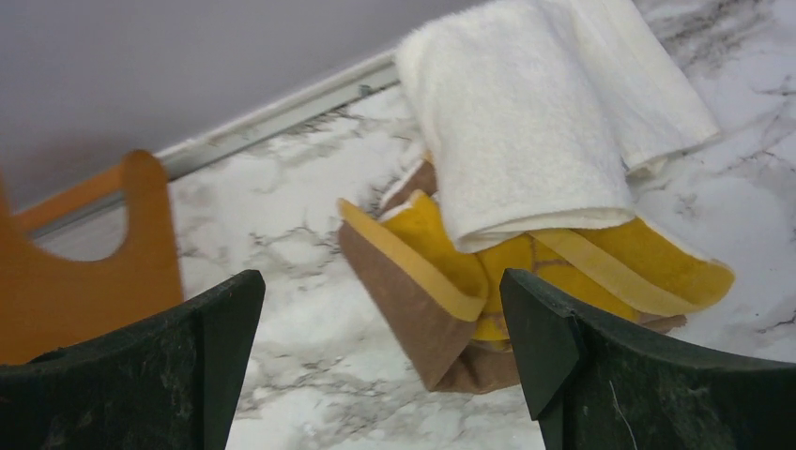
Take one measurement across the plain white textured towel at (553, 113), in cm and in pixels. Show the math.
Actual size ≈ 16.2 cm
Opposite edges: (431, 151), (683, 74)
Size in pixels = √((683 - 431)² + (151 - 74)²) = 264 px
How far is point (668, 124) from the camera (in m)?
0.24
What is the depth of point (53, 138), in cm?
33.6
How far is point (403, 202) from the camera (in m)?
0.30
